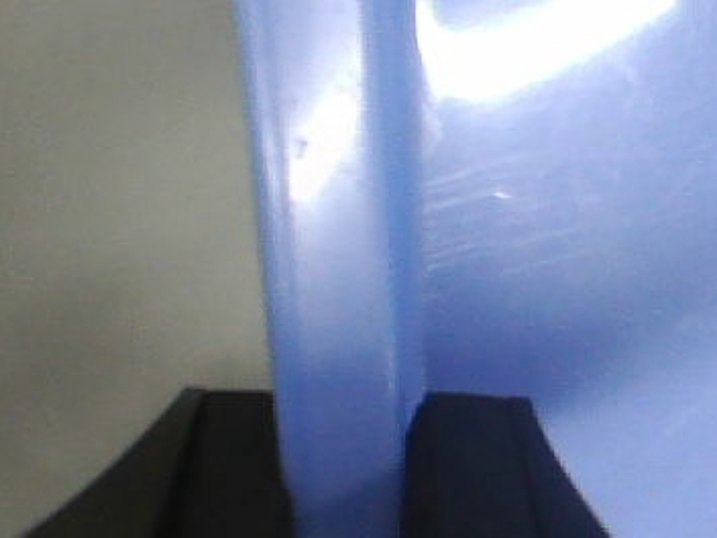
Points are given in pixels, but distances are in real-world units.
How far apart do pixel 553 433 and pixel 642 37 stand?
2.24 inches

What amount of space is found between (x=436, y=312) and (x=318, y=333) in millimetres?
46

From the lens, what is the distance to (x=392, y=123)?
4.95 inches

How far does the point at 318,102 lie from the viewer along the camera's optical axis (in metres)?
0.095

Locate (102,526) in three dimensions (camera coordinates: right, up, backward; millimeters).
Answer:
(-21, -21, -82)

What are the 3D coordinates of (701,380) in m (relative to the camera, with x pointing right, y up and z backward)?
(0.045, -0.015, -0.134)

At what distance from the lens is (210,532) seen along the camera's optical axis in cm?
8.8

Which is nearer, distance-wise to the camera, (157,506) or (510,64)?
(157,506)

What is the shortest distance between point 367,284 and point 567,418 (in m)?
0.050

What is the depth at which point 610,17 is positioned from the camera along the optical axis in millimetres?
121

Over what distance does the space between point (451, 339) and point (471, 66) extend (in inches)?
1.53

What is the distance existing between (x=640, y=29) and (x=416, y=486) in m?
0.063

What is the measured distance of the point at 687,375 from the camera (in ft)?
0.440

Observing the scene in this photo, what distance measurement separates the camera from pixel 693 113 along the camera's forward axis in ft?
0.409

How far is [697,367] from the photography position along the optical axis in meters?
0.134

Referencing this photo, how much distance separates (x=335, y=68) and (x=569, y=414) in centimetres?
6.5

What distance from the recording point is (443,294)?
0.139 meters

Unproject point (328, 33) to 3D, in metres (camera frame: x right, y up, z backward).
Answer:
(-0.003, 0.022, -0.094)

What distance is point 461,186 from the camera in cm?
13.0
